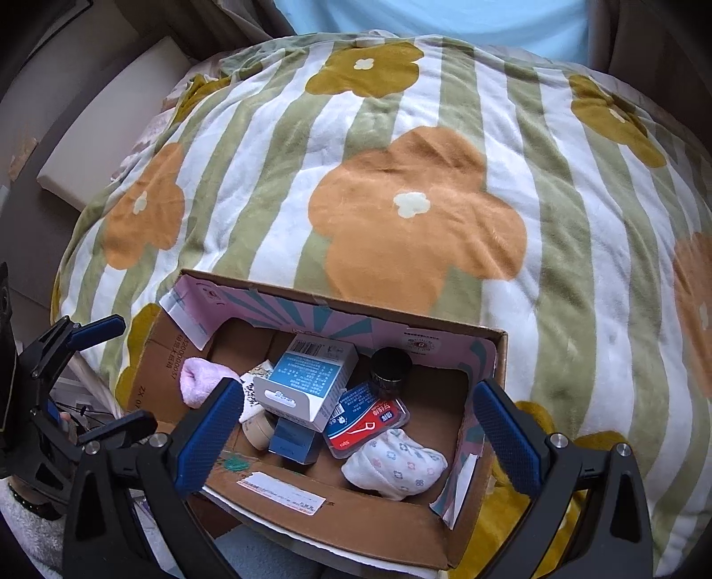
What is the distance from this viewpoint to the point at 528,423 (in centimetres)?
7.5

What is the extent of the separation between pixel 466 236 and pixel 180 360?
33.8 cm

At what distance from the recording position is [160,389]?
0.746 ft

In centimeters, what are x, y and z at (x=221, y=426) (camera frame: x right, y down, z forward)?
(-5.1, 4.7, 8.6)

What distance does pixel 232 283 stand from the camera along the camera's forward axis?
0.230m

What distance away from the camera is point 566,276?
0.757 feet

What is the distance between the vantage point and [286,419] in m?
0.226

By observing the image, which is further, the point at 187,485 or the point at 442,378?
the point at 442,378

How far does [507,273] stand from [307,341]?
209 mm

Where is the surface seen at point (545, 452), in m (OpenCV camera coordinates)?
(0.061, 0.048, 0.060)

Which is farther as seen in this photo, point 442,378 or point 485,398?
point 442,378

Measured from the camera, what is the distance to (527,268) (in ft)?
0.794

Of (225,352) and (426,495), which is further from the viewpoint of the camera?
(225,352)

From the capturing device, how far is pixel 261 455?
0.236 m

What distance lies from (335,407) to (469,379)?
126mm

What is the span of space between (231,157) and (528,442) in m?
0.474

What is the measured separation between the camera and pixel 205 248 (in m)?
0.329
